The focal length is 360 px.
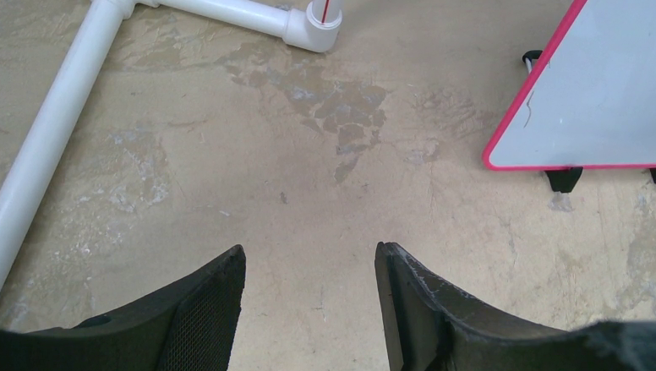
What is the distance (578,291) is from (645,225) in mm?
128

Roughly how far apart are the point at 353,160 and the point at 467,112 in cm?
14.5

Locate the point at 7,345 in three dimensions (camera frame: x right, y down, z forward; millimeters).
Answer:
(-37, 19, 43)

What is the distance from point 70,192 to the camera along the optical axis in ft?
0.992

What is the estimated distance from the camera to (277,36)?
1.196 ft

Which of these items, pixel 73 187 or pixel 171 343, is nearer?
pixel 171 343

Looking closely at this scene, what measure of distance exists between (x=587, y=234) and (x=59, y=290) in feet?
1.651

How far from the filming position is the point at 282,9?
38.4 centimetres

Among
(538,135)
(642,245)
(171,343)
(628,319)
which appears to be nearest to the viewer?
(171,343)

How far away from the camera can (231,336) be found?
0.126 m

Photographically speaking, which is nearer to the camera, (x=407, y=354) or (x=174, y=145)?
(x=407, y=354)

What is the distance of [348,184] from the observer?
13.75 inches

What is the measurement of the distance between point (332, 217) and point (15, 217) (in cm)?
24.4

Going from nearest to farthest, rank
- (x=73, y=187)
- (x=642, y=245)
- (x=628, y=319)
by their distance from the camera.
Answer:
(x=73, y=187) < (x=628, y=319) < (x=642, y=245)

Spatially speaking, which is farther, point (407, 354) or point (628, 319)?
point (628, 319)

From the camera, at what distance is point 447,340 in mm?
74

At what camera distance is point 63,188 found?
30.2cm

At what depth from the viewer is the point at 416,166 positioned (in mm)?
368

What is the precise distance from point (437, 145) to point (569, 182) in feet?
0.471

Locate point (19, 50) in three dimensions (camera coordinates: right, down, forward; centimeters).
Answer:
(-27.2, -11.9, 32.4)

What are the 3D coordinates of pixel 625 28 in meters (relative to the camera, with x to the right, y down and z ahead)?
(0.217, -0.114, 0.257)

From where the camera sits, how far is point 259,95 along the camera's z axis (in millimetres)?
356

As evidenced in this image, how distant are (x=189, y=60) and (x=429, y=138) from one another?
250 millimetres
